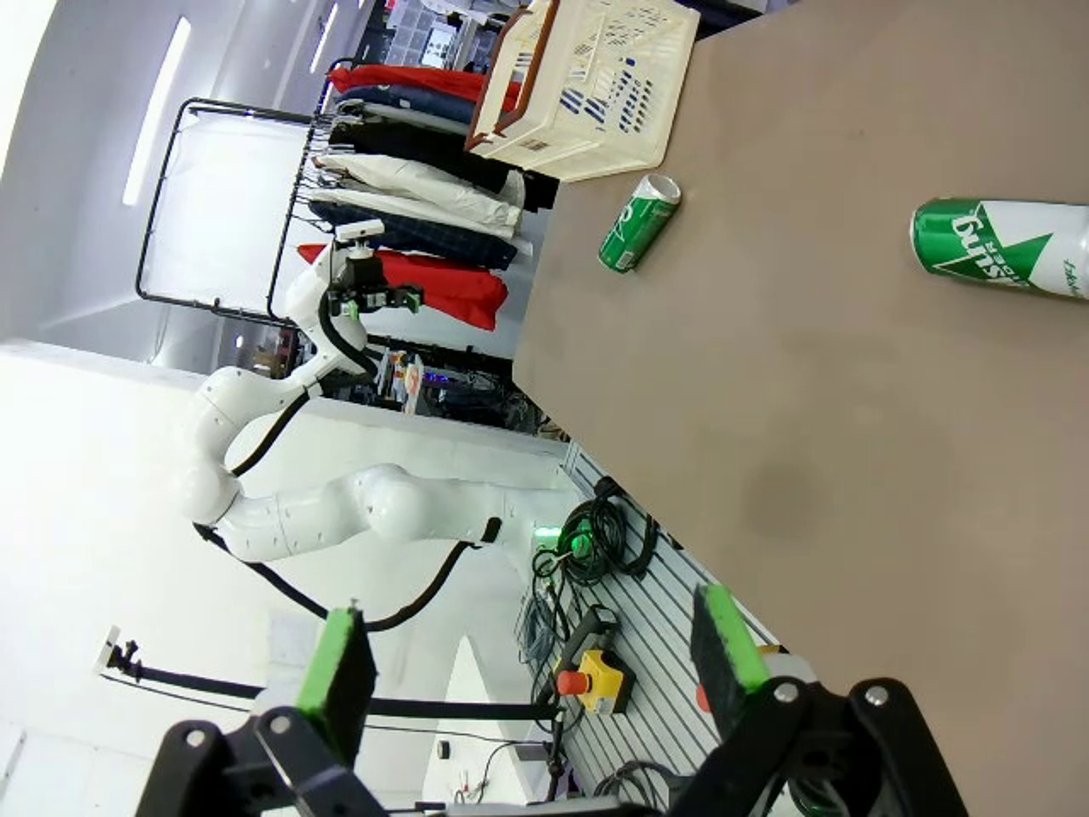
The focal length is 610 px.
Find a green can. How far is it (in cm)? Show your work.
Pixel: (655, 199)
Edges: (621, 212), (657, 234)
Size in the image = sqrt((657 - 621)**2 + (234 - 212)**2) = 42 px
Physical size ~ 5.2 cm
Distance = focal length * physical size / size in the image = 610 * 5.2 / 42 = 75.5 cm
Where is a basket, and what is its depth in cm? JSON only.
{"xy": [599, 67], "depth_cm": 69.3}
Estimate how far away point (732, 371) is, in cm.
56.6
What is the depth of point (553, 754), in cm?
99.1
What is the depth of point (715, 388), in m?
0.587
